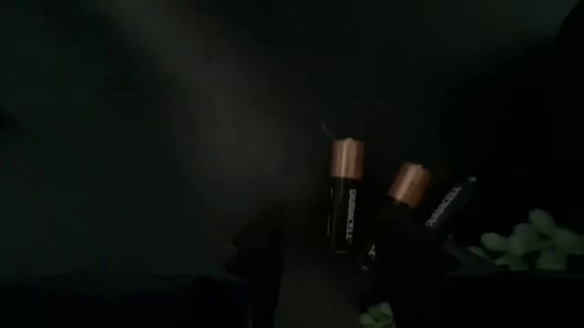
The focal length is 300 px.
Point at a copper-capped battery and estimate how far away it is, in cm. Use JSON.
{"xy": [348, 147], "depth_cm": 13.1}
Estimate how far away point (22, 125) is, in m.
0.17
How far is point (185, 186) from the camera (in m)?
0.15
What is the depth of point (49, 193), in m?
0.17
